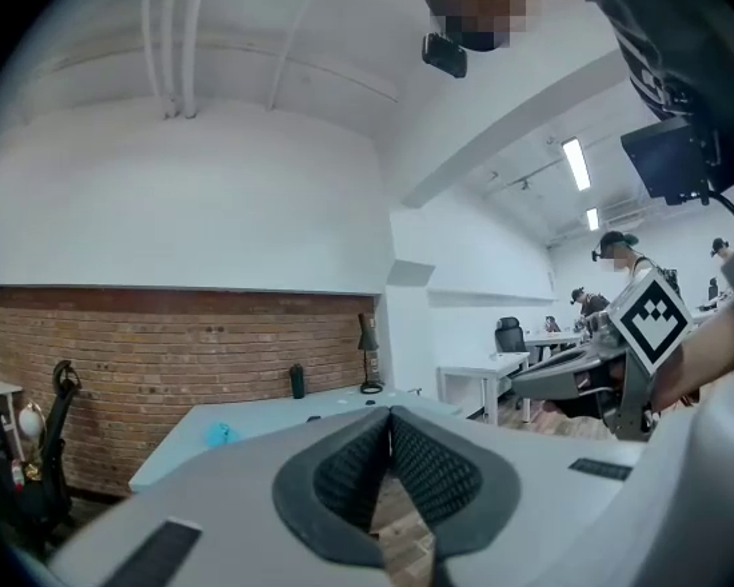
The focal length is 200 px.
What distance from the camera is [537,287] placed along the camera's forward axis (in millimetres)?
3403

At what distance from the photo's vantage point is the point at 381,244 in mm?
1516

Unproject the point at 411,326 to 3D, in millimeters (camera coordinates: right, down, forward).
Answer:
(338, 249, 1485)

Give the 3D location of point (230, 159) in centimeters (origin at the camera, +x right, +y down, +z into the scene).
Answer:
(-95.9, -93.0, 113.6)

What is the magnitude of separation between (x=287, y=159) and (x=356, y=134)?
0.900 metres

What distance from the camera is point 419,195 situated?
4.781 feet

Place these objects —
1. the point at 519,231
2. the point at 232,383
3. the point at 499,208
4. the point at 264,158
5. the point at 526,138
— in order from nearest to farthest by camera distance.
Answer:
the point at 232,383, the point at 264,158, the point at 526,138, the point at 499,208, the point at 519,231

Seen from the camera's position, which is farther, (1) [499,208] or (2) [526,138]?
(1) [499,208]

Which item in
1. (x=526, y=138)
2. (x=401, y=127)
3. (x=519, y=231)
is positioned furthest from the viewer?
(x=519, y=231)

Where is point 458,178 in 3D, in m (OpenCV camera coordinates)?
(0.641, -0.848, 1.264)

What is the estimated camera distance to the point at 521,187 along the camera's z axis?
2.658 m

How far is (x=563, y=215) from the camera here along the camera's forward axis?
10.636ft

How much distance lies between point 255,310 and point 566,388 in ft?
4.526

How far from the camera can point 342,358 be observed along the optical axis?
4.536 ft

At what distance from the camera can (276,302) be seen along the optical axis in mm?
1258

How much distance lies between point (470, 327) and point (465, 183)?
224.5 cm

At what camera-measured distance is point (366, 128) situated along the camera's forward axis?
1.750m

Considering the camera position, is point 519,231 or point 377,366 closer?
point 377,366

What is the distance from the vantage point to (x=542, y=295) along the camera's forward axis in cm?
351.8

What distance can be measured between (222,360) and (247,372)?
0.541ft

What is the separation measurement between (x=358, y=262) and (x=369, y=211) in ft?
1.583

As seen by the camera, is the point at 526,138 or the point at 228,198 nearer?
the point at 228,198

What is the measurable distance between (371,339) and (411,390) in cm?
50.9
